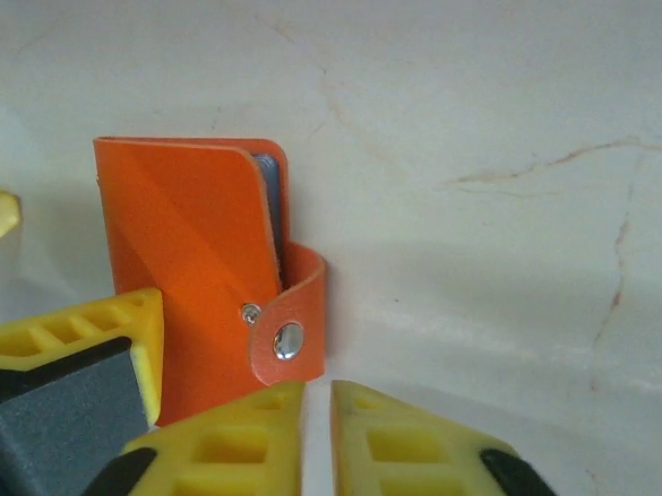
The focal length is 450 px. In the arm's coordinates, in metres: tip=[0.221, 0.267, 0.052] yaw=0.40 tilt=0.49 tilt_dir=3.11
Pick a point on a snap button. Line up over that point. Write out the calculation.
Snap button: at (287, 341)
Where the gripper would land: (380, 326)
Offset right in the image ≈ -0.018 m
Offset up in the image ≈ 0.001 m
Image right, in the arm's axes = (cos(yaw), sin(yaw)) = (cos(0.40), sin(0.40)) = (0.921, 0.389)
Image up, in the arm's axes = (-sin(yaw), cos(yaw)) = (-0.389, 0.921)
Move = offset right · image right + offset up · image up = -0.018 · (0.921, 0.389) + 0.001 · (-0.389, 0.921) = (-0.017, -0.006) m
Goal = tip + move = (0.221, 0.267) + (-0.017, -0.006) = (0.204, 0.261) m
Distance to move = √((-0.017)² + (-0.006)²) = 0.018 m
Lined up to begin with (within 0.02 m)? 0.018 < 0.02, so yes
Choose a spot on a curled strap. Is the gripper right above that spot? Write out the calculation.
Curled strap: at (306, 293)
Where the gripper would land: (380, 326)
Offset right in the image ≈ -0.015 m
Offset up in the image ≈ 0.013 m
Image right, in the arm's axes = (cos(yaw), sin(yaw)) = (cos(0.40), sin(0.40)) = (0.921, 0.389)
Image up, in the arm's axes = (-sin(yaw), cos(yaw)) = (-0.389, 0.921)
Move = offset right · image right + offset up · image up = -0.015 · (0.921, 0.389) + 0.013 · (-0.389, 0.921) = (-0.019, 0.006) m
Goal = tip + move = (0.221, 0.267) + (-0.019, 0.006) = (0.202, 0.273) m
Distance to move = √((-0.019)² + 0.006²) = 0.01992 m
Lined up (within 0.02 m)? 0.01992 < 0.02, so yes
